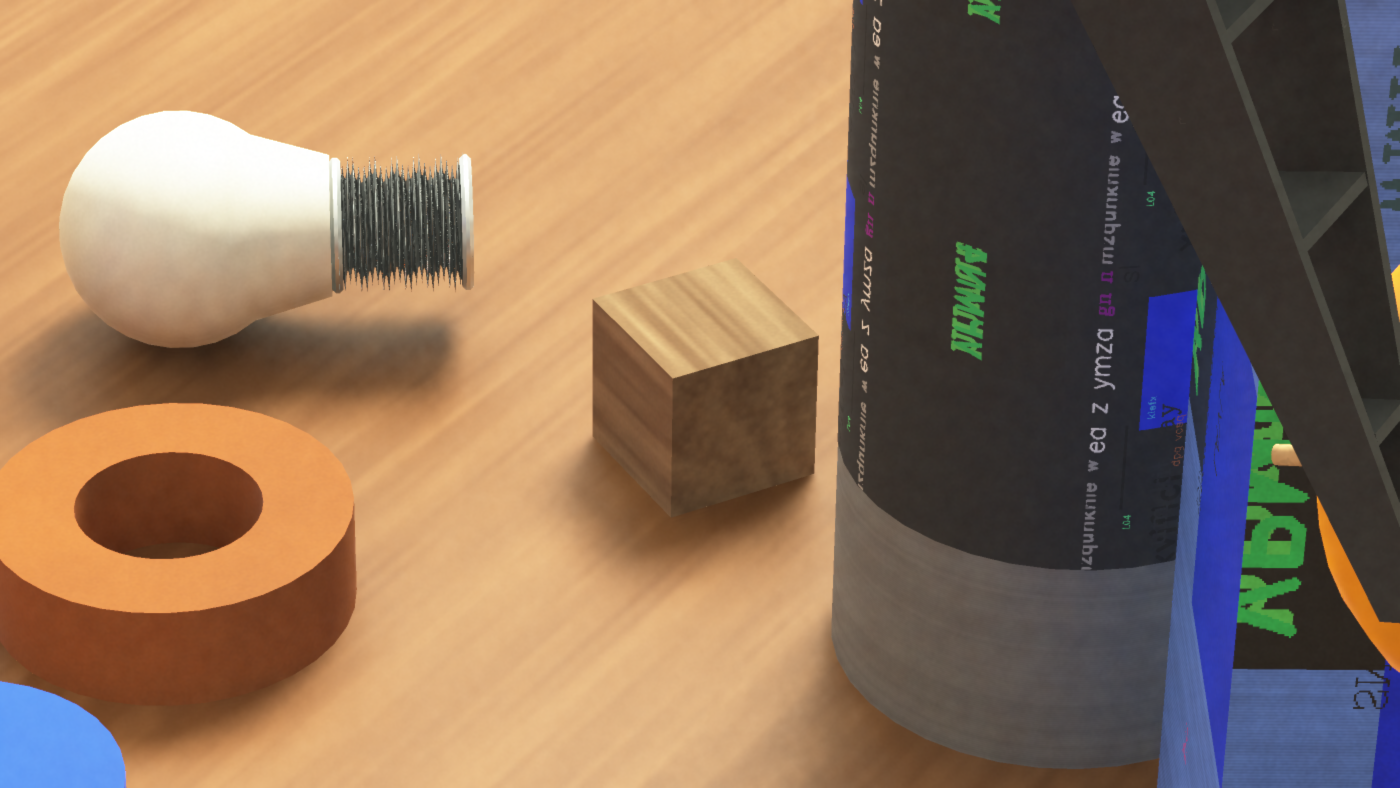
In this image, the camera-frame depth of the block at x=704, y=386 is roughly 0.858 m.
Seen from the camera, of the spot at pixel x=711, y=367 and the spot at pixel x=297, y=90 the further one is the spot at pixel x=297, y=90.
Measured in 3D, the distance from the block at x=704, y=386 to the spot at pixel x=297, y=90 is 0.169 m.
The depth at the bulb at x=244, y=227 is 0.889 m.
